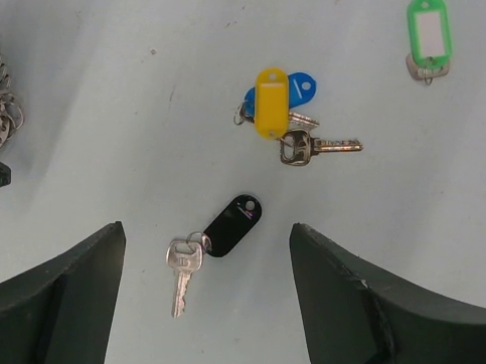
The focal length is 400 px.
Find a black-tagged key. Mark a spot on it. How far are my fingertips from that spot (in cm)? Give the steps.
Where the fingertips would meet: at (206, 232), depth ≈ 14.9 cm
Black-tagged key: at (241, 214), depth ≈ 26.1 cm
Forward = object depth − fingertip depth = 26.1 − 14.9 = 11.2 cm
Right of the fingertips ≈ 2.3 cm
Down from the fingertips ≈ 0.1 cm
Straight-line distance = √(forward² + right² + down²) = √(11.2² + 2.3² + 0.1²) = 11.4 cm
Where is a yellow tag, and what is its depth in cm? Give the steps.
Location: (271, 102)
Opposite edges: (271, 68), (271, 138)
Size in the image = 138 − 68 = 70 px
Physical size ≈ 4.8 cm
Depth = focal length × physical size / size in the image = 400 × 4.8 / 70 = 27.4 cm
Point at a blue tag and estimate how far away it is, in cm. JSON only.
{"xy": [302, 89], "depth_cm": 26.2}
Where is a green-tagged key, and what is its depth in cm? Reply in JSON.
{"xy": [430, 34], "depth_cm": 24.8}
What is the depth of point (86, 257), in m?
0.107
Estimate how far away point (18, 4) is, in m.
0.310
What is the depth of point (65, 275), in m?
0.094
